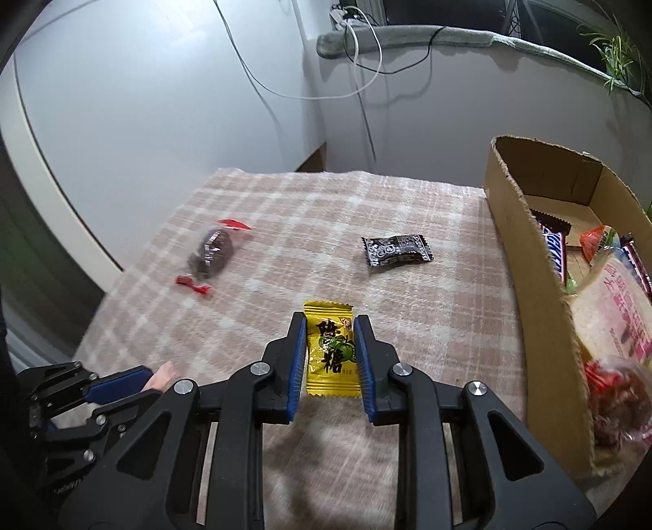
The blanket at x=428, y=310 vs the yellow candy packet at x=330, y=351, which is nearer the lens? The yellow candy packet
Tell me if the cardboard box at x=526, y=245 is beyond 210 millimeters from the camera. No
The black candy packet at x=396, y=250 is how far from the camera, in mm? ~175 millimeters
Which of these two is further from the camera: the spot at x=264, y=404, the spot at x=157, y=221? The spot at x=157, y=221
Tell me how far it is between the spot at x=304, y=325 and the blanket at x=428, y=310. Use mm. ~84 millimeters
